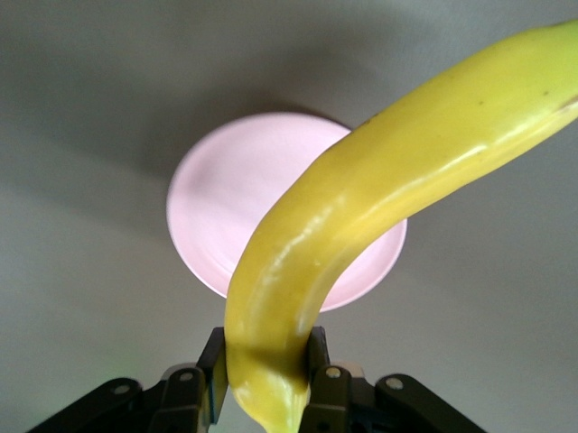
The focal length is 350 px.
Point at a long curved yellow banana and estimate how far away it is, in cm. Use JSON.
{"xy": [486, 110], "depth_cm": 10.2}
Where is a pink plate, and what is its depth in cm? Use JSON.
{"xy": [239, 169], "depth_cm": 27.5}
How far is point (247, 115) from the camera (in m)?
0.26
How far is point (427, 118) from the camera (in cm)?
10.8
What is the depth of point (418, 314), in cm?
36.1
